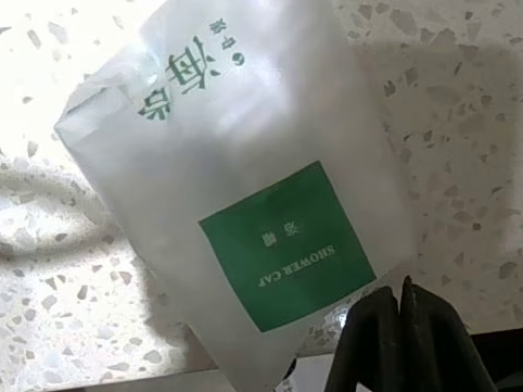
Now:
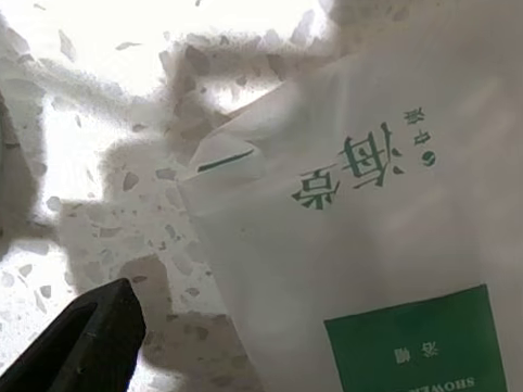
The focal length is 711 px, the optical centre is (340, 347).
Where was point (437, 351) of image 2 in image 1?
[297, 229]
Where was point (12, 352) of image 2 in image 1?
out of view
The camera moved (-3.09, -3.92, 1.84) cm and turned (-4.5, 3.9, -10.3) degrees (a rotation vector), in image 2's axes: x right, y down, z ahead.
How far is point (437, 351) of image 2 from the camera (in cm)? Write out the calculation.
In image 1: (297, 229)
Lens distortion: small
Corrected for the turn = (297, 229) rotated by (4.5, -3.9, 10.3) degrees = (275, 160)
Shift in y = 160 - 351 = -191 px
Pixels from centre = 160 - 347 = -187 px
Depth = (focal length · move down - pixels from centre · move ahead) / shift = (711 · (-3.92) - (-187) · 1.84) / (-191) = (-2787.12 - (-344.08)) / (-191) = -2443.04 / (-191) = 12.8 cm
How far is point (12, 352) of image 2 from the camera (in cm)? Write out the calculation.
In image 1: out of view, so can't triangulate
Depth ≈ 15.9 cm
